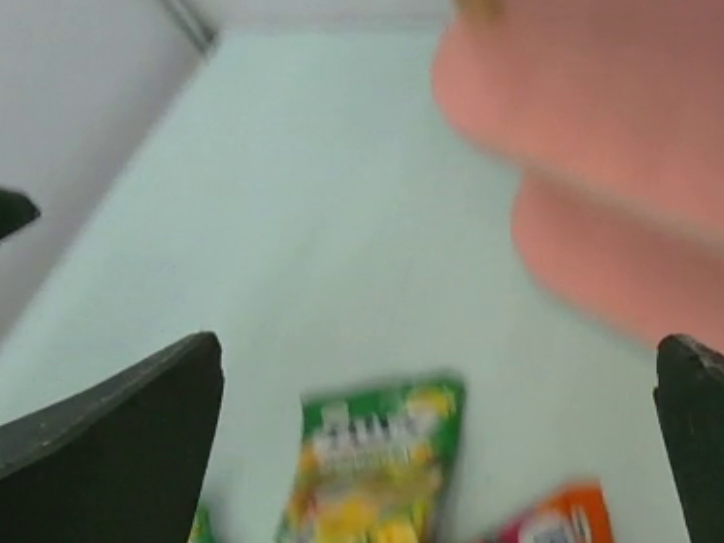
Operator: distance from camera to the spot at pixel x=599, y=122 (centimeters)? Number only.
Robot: 37.7
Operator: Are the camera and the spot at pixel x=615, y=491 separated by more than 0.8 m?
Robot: No
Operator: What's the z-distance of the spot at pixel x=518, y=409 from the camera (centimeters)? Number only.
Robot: 52.5
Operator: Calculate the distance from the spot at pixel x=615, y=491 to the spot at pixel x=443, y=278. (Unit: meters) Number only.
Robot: 0.226
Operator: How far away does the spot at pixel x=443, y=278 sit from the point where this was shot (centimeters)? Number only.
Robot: 61.9
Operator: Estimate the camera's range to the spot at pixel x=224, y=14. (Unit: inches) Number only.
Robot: 38.8
